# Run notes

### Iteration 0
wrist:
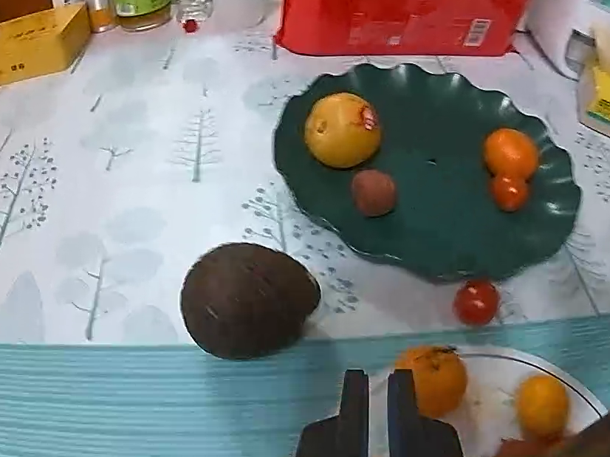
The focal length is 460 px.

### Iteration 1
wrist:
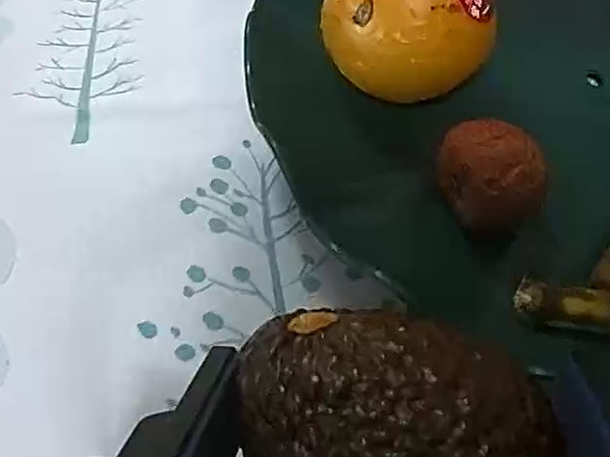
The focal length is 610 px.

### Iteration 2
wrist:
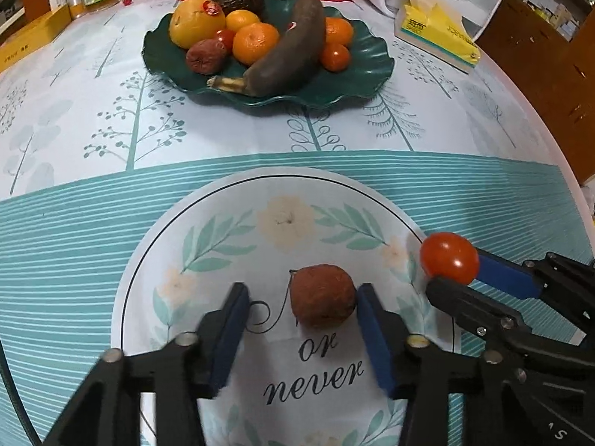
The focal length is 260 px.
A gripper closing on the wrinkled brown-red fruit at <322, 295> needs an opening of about 3cm.
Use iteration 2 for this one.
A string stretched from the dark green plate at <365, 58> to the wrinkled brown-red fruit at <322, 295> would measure 24cm.
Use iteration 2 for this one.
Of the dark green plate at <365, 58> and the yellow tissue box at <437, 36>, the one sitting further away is the yellow tissue box.
